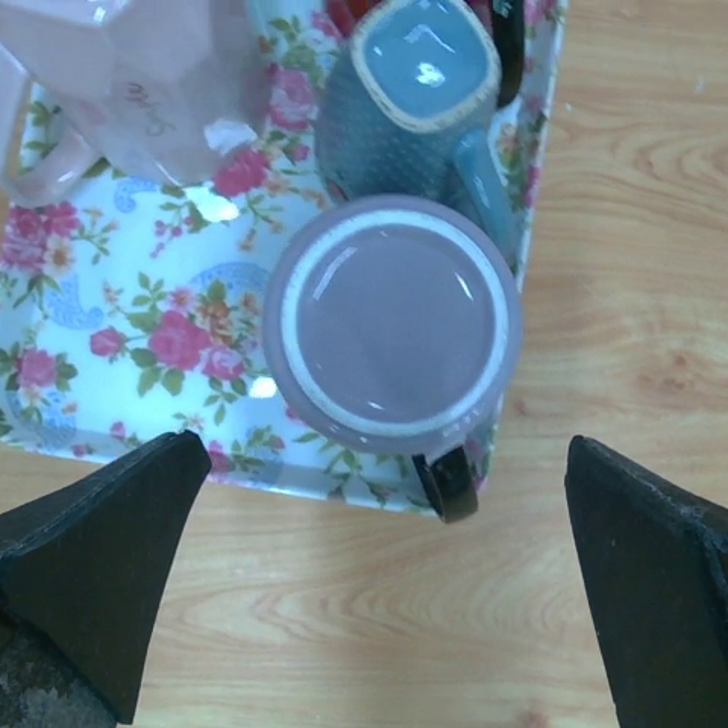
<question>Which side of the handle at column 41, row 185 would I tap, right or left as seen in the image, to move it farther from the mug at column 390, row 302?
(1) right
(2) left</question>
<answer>1</answer>
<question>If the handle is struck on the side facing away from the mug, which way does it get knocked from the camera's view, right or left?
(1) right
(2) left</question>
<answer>1</answer>
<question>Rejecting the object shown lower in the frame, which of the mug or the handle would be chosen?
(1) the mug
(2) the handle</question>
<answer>2</answer>
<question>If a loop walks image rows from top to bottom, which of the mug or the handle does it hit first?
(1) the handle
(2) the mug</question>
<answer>1</answer>
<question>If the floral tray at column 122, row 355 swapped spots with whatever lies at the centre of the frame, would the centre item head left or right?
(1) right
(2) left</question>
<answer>2</answer>
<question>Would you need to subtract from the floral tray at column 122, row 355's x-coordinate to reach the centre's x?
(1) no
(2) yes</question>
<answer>1</answer>
